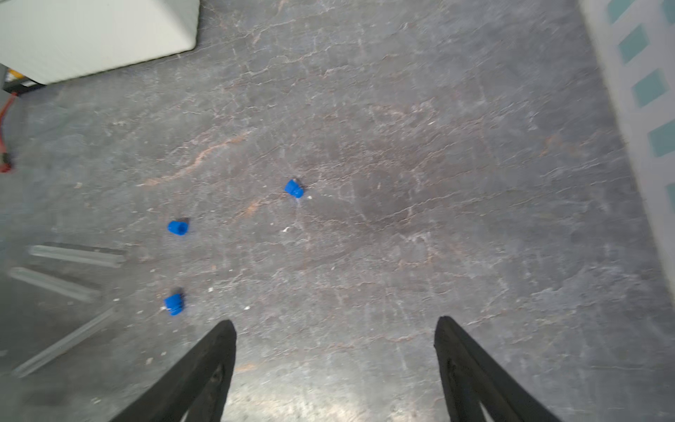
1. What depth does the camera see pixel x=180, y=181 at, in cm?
33.3 cm
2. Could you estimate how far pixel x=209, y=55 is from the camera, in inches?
15.2 in
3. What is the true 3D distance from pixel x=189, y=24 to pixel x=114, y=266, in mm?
355 mm
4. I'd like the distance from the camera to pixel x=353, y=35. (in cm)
35.1 cm
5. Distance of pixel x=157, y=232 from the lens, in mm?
319 mm
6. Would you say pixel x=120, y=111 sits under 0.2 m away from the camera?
no
